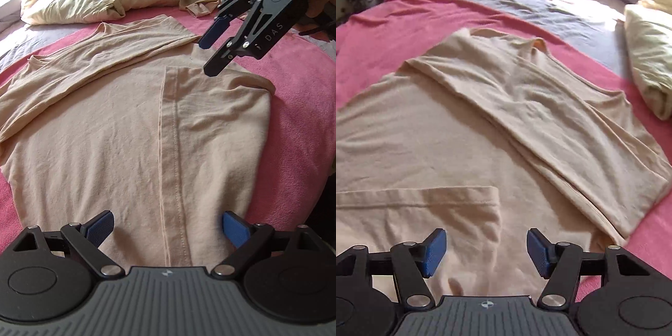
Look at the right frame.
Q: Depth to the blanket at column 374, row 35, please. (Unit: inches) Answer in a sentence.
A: Relative to the camera, the blanket at column 374, row 35 sits at a depth of 15.5 in.
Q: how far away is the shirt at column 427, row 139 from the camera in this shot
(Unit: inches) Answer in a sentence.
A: The shirt at column 427, row 139 appears at a camera distance of 9.7 in.
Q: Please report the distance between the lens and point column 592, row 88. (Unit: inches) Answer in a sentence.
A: The z-distance from the camera to point column 592, row 88 is 12.6 in.
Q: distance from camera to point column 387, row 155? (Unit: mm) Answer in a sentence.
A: The range from the camera to point column 387, row 155 is 233 mm.
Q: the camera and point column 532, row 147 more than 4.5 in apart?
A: Yes.
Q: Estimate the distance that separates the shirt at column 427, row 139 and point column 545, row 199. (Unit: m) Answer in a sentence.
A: A straight line from the shirt at column 427, row 139 to point column 545, row 199 would be 0.144 m long.
